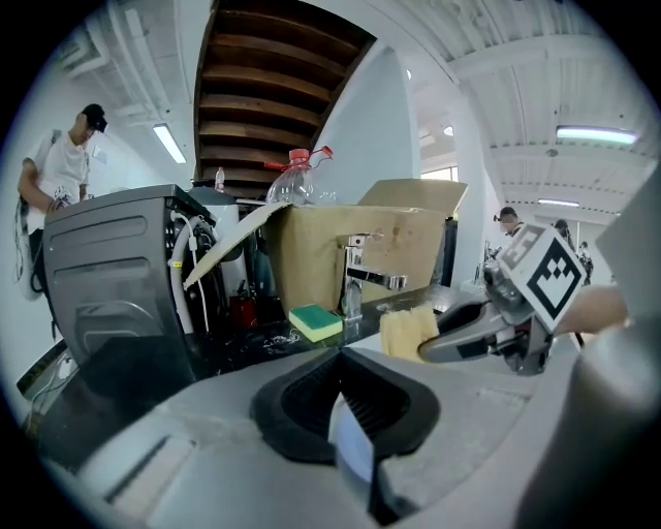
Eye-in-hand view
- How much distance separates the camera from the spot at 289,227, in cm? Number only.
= 30.3
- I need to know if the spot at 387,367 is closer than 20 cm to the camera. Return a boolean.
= true
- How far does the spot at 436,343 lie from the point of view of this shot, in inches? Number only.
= 5.7
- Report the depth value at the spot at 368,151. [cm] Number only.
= 99.6
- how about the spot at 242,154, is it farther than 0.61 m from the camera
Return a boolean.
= true
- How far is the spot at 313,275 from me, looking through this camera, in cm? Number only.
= 31.9
